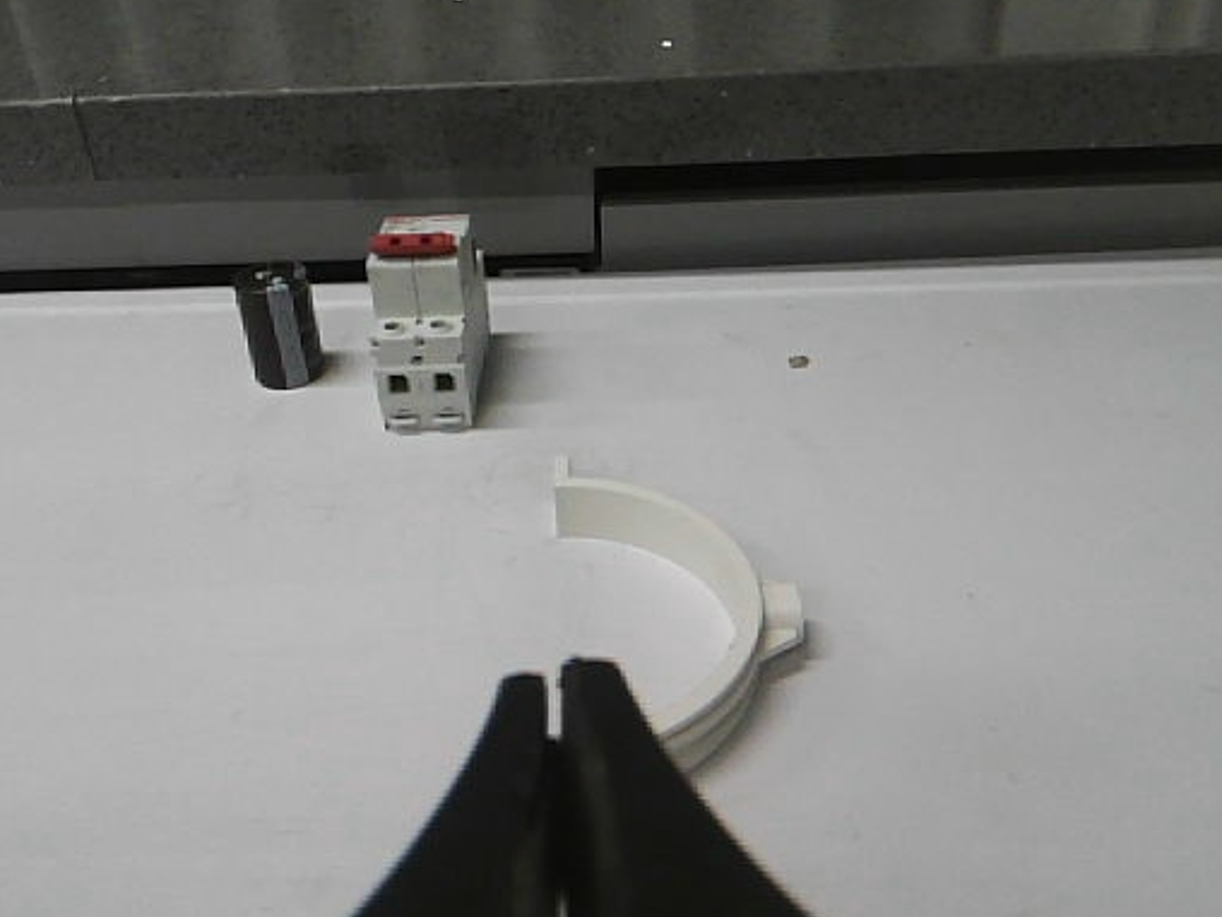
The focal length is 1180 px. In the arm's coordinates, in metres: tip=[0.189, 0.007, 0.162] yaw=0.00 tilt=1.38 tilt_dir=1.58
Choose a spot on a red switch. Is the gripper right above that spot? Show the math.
Red switch: at (426, 333)
Going straight down, the gripper lands: below the picture
Gap right in the picture ≈ -0.058 m
Gap up in the picture ≈ 0.311 m
Picture right, in the arm's axes = (cos(yaw), sin(yaw)) = (cos(0.00), sin(0.00)) = (1.000, 0.000)
Picture up, in the arm's axes = (-sin(yaw), cos(yaw)) = (0.000, 1.000)
Move = gap right × picture right + gap up × picture up = -0.058 × (1.000, 0.000) + 0.311 × (0.000, 1.000) = (-0.058, 0.311) m
Goal = tip + move = (0.189, 0.007) + (-0.058, 0.311) = (0.131, 0.318) m
Length of the move = √((-0.058)² + 0.311²) = 0.316 m
Lined up (within 0.02 m)? 0.316 ≥ 0.02, so no
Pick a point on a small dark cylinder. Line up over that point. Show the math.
Small dark cylinder: at (280, 326)
Going straight down, the gripper lands: below the picture
Gap right in the picture ≈ -0.123 m
Gap up in the picture ≈ 0.348 m
Picture right, in the arm's axes = (cos(yaw), sin(yaw)) = (cos(0.00), sin(0.00)) = (1.000, 0.000)
Picture up, in the arm's axes = (-sin(yaw), cos(yaw)) = (0.000, 1.000)
Move = gap right × picture right + gap up × picture up = -0.123 × (1.000, 0.000) + 0.348 × (0.000, 1.000) = (-0.123, 0.348) m
Goal = tip + move = (0.189, 0.007) + (-0.123, 0.348) = (0.066, 0.355) m
Length of the move = √((-0.123)² + 0.348²) = 0.369 m
Lined up before moving (within 0.02 m)? 0.369 ≥ 0.02, so no
